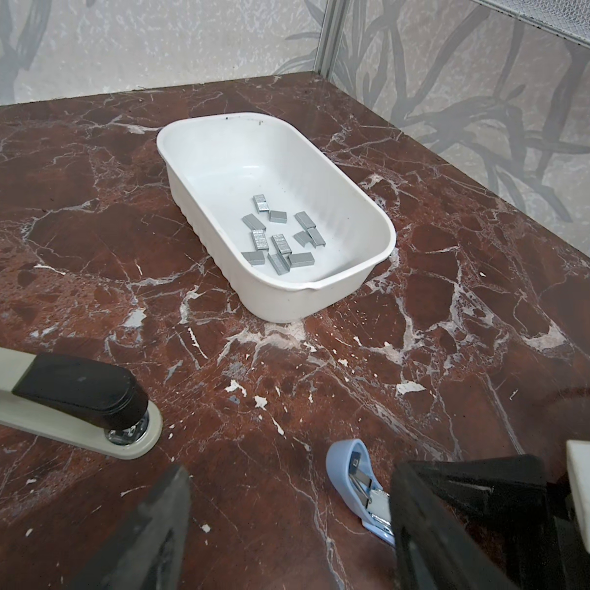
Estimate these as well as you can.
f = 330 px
Query: Which of the staples seen at x=281, y=243 or the grey-and-black stapler seen at x=22, y=394 could be slid right, as the camera sees it, without getting any closer to the other?
Result: the staples
Query: A helper must lay a rope straight from the camera to one object. Which requires the shortest rope, the grey-and-black stapler seen at x=22, y=394 or the staples seen at x=281, y=243?
Result: the grey-and-black stapler
Query: Does the grey-and-black stapler seen at x=22, y=394 fail to be nearer the lens than the staples seen at x=281, y=243?
Result: no
Query: After an up-down flip of the picture, where would the grey-and-black stapler seen at x=22, y=394 sit relative to the staples seen at x=281, y=243: left or right?
Result: left
